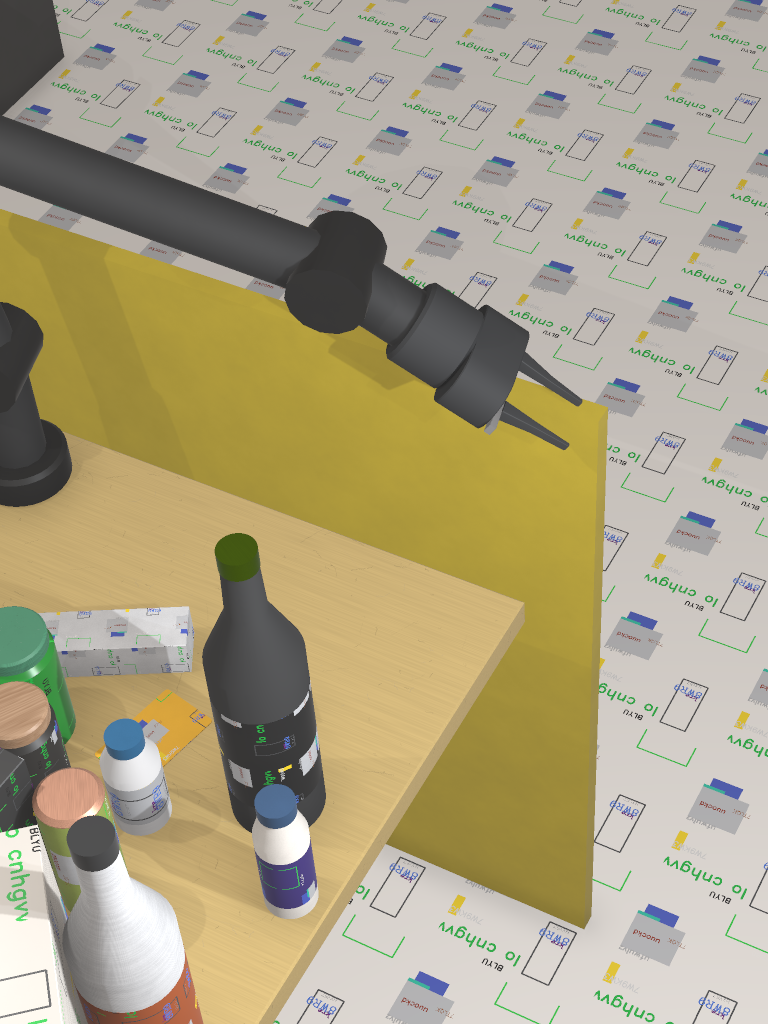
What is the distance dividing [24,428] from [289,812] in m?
0.521

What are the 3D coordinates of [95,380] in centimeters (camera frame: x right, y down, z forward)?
(-29.4, -13.4, 205.2)

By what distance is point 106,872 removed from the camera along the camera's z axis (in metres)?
1.244

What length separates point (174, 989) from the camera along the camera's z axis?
133.4cm

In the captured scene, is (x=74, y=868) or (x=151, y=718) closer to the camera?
(x=74, y=868)

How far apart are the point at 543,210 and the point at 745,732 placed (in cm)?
105.1

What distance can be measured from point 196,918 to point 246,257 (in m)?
0.514

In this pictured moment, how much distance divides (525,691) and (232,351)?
1.528 ft

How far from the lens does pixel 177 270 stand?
1888 mm

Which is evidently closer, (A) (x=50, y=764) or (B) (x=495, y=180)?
(A) (x=50, y=764)

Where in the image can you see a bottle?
[284,853]

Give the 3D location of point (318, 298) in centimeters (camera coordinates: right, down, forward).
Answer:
(-5.2, -16.8, 158.7)

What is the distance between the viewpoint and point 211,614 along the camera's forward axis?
174.3 cm

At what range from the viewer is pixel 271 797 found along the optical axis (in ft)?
4.781

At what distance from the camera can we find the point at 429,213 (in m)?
3.223

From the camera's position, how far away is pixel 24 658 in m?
1.561

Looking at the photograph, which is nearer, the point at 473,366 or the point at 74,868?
the point at 74,868

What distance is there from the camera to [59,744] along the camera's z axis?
5.087 ft
